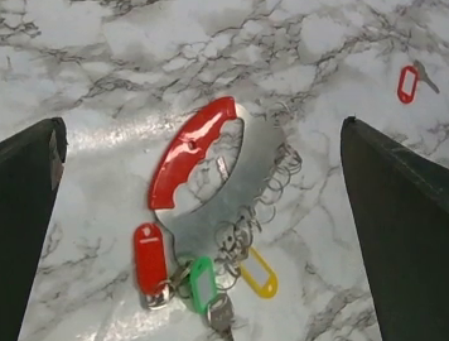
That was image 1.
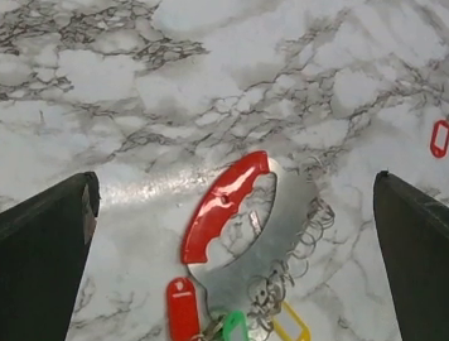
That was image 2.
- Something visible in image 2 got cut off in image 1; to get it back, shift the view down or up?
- up
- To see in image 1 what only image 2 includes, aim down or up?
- up
